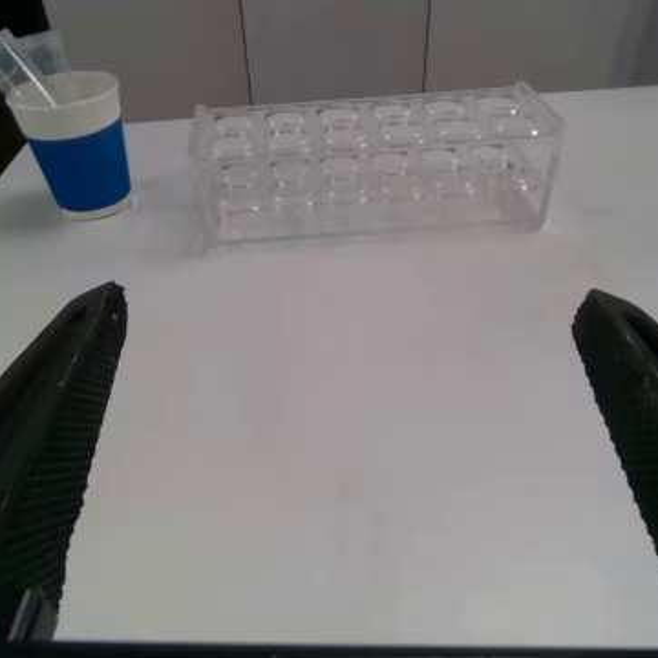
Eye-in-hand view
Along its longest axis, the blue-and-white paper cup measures 0.107 m.
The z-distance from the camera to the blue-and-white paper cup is 0.405 m.
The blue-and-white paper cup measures 0.062 m across.
